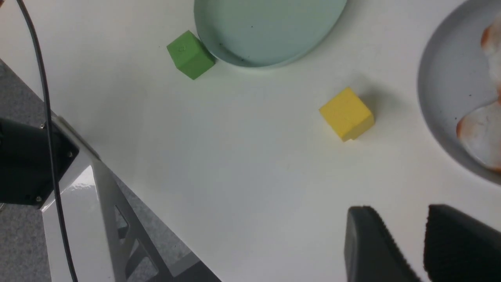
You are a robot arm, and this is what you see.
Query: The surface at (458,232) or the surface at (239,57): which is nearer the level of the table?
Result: The surface at (239,57).
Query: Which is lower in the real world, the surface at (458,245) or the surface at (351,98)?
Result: The surface at (351,98).
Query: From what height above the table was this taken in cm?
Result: 34.7 cm.
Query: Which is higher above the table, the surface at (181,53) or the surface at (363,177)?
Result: The surface at (181,53).
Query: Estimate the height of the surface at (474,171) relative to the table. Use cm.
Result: 1.7 cm.
